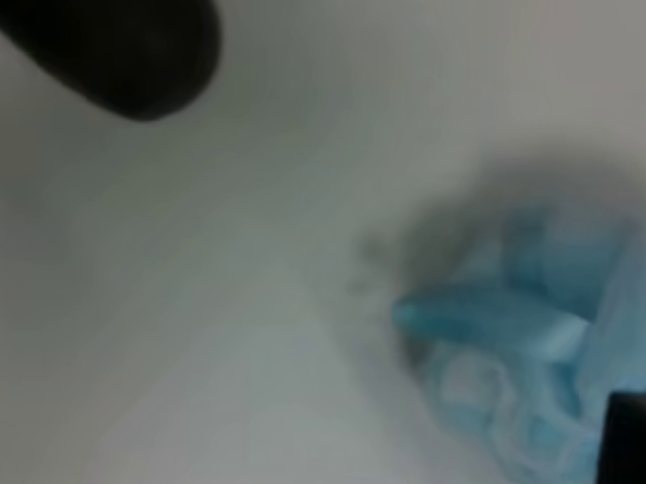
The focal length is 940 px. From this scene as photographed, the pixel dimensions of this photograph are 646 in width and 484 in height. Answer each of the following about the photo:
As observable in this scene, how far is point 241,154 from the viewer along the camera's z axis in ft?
1.345

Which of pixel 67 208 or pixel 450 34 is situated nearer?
pixel 67 208

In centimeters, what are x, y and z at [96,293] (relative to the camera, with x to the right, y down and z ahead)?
(-9.2, 2.1, 38.1)

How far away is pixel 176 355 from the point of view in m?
0.383

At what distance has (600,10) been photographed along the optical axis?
1.547 feet

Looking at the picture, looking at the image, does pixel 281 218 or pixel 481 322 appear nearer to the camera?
pixel 481 322

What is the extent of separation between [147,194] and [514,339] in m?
0.166

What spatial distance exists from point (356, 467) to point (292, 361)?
0.169 feet

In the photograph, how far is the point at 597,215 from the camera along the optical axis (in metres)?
0.350

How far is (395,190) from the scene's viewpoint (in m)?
0.424

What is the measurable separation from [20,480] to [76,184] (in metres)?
0.120

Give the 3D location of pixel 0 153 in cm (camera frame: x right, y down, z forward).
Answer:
(-13.2, -3.6, 38.6)

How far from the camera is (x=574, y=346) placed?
1.041 feet

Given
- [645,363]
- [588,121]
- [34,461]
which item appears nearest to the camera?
[645,363]

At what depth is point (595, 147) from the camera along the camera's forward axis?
1.486ft

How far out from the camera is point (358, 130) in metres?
0.426

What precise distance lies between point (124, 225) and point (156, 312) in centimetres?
3.9

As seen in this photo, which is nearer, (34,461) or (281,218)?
(34,461)

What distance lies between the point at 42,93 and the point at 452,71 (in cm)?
18.4

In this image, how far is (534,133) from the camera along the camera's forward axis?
447 mm

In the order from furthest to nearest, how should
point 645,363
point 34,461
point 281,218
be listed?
point 281,218 → point 34,461 → point 645,363

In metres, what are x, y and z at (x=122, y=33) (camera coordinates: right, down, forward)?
(-0.042, -0.044, 0.198)

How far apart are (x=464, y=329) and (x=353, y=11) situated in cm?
17.5
